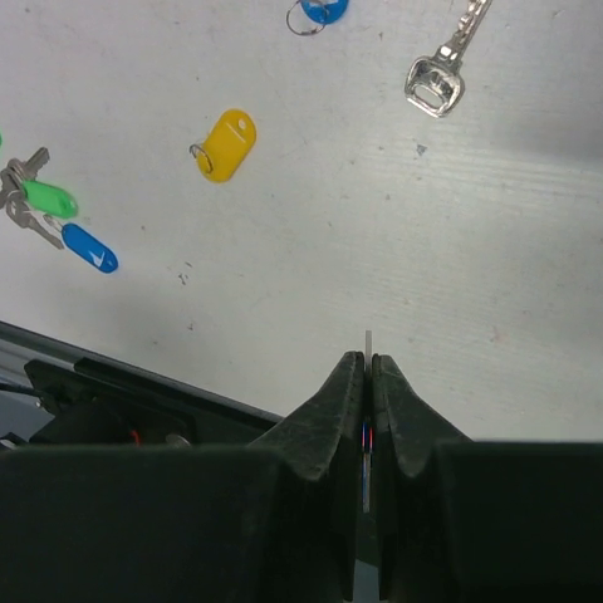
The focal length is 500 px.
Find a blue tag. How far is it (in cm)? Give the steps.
Location: (76, 238)
Edges: (63, 228), (116, 268)
Apparent size = √((116 - 63)² + (268 - 228)²) = 66 px
True size ≈ 4.8 cm
Distance = focal length · true size / apparent size = 500 · 4.8 / 66 = 36.4 cm
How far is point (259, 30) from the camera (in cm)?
23.3
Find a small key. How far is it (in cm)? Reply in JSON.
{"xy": [18, 210], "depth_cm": 37.3}
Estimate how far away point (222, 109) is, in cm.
26.2
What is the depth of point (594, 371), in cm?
26.1
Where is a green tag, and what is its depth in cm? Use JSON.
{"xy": [50, 200], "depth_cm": 34.9}
